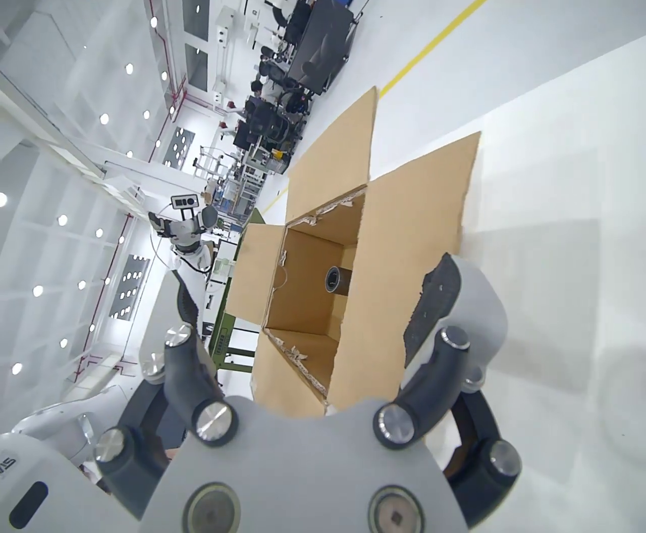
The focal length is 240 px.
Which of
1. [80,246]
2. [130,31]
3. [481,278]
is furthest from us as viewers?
[80,246]

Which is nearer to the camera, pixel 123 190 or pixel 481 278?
pixel 481 278

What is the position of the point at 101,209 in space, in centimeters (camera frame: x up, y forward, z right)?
(103.5, 526.5, -492.4)

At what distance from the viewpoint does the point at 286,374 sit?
12.68 inches

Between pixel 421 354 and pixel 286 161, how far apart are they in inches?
166.18

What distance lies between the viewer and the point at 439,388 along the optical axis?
61 millimetres

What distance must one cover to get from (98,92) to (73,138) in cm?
94.2

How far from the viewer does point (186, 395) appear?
0.208 ft

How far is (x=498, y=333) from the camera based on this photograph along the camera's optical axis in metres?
0.073

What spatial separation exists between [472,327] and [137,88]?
701.3cm

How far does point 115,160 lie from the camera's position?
455.6 cm

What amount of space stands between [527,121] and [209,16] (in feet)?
22.835

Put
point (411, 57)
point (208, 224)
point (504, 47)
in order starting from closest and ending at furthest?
point (208, 224) < point (504, 47) < point (411, 57)

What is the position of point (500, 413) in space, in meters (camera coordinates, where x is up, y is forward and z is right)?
(-0.158, 0.219, 0.184)

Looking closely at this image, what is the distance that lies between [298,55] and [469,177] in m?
3.800

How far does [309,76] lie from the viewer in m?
3.179

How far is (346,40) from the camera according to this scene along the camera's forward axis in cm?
321.0

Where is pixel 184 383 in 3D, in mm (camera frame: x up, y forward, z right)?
(-37, 66, -38)

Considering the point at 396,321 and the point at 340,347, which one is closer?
the point at 396,321

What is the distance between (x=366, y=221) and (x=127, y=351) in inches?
291.85

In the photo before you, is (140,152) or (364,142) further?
(140,152)

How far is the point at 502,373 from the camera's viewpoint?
0.228m

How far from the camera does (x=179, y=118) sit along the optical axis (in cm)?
595.4
